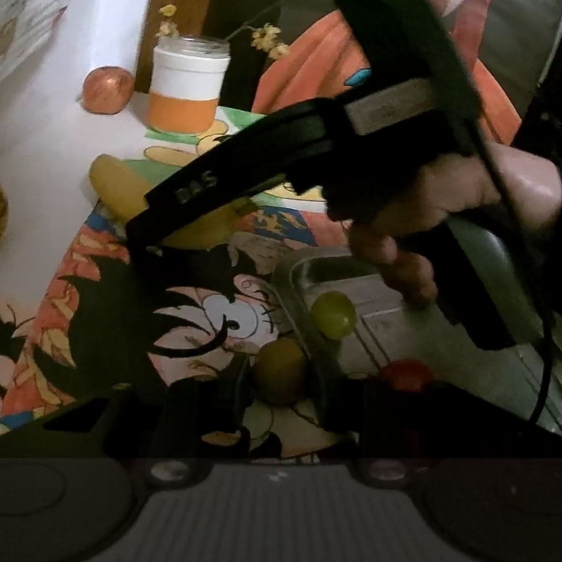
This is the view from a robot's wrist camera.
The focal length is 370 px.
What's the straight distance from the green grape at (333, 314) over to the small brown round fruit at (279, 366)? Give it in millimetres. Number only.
61
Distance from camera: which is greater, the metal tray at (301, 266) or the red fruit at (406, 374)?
metal tray
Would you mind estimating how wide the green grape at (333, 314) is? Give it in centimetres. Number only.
2.4
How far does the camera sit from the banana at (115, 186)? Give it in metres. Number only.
0.223
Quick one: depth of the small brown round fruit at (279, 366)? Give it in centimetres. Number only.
14.6
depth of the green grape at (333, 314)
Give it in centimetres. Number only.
19.7
